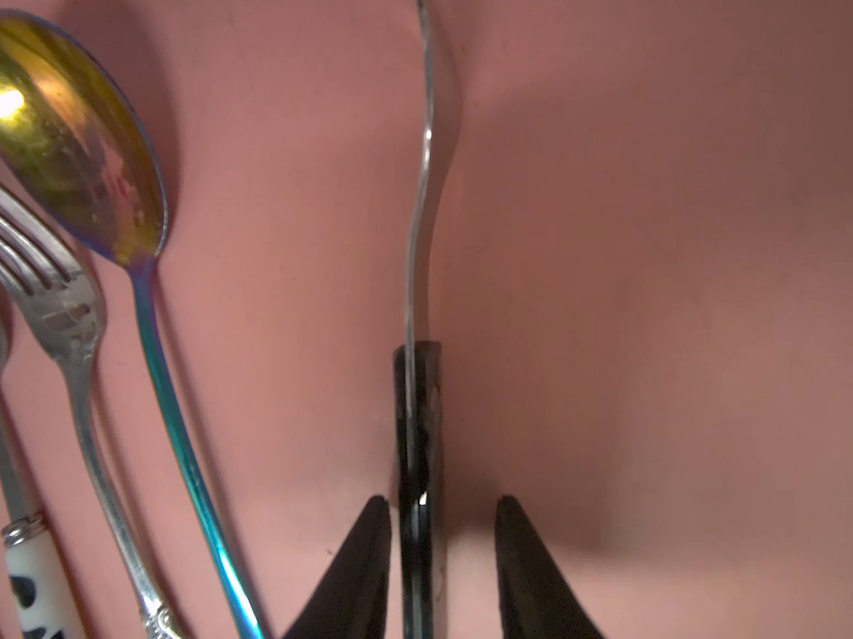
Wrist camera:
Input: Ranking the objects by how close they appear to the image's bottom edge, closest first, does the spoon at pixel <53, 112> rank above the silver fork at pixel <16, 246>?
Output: no
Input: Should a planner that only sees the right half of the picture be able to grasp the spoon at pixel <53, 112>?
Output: no
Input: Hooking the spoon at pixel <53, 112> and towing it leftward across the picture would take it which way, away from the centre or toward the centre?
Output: away from the centre
